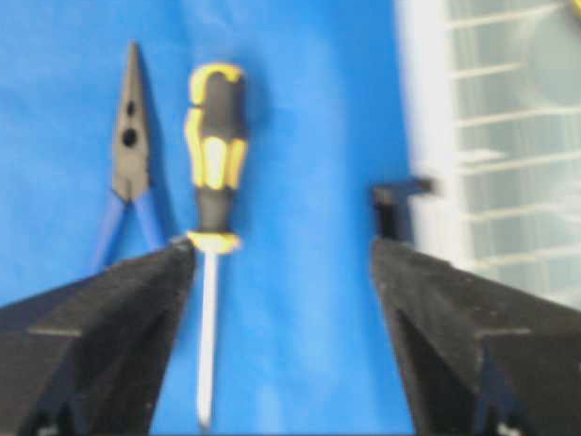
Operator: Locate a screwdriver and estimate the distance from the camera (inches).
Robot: 215,159, 11.0 inches
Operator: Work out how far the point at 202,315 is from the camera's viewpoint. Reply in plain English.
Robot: Maybe 12.3 inches.
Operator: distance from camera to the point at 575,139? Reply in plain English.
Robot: Estimated at 12.1 inches.
